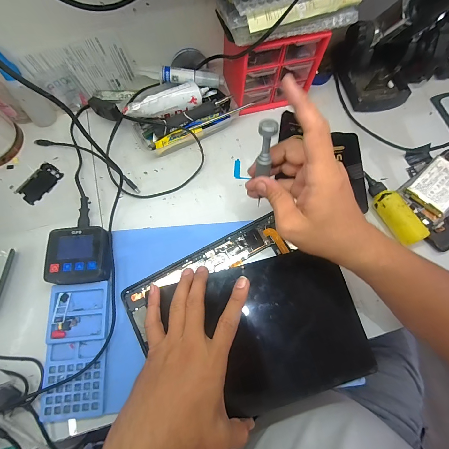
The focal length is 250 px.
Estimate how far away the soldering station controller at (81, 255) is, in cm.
33.4
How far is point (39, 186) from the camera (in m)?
0.386
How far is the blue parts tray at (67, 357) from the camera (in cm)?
30.7
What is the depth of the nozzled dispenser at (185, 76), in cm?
40.0
